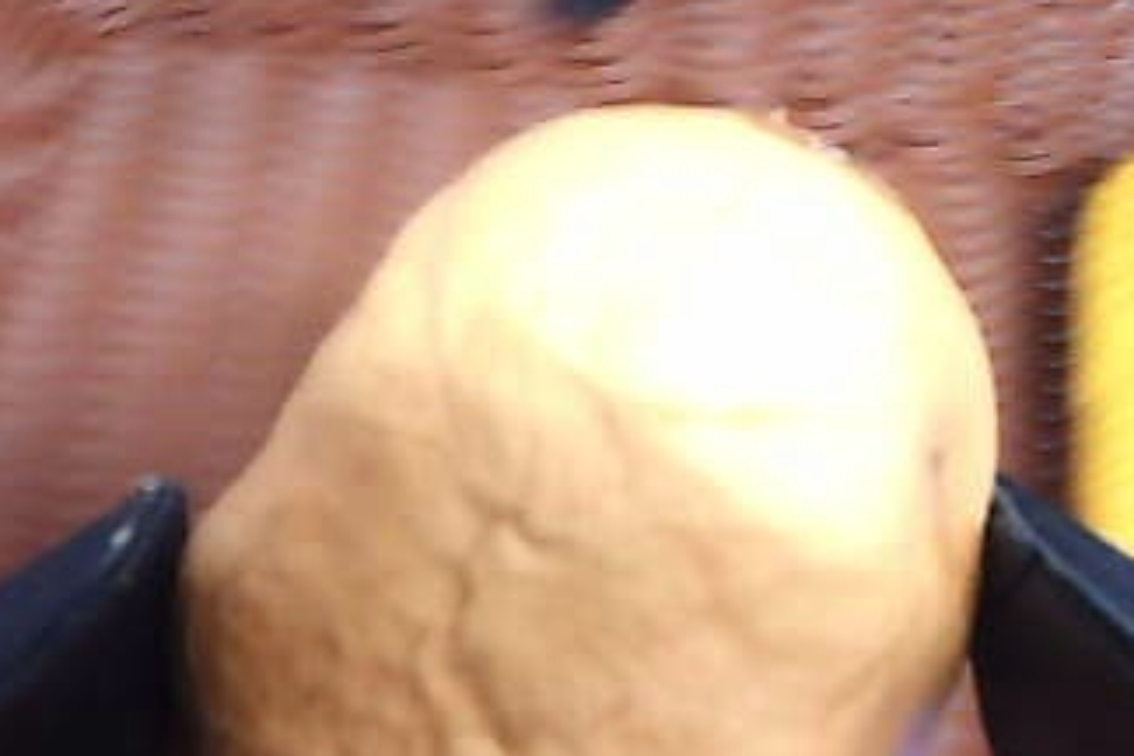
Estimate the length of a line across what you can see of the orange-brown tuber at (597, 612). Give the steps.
Real size ≈ 6.0 cm
Opposite edges: (193, 525), (949, 689)
Apparent size = √((949 - 193)² + (689 - 525)²) = 774 px
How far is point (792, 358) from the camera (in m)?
0.111
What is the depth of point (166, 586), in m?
0.125
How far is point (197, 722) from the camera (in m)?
0.123
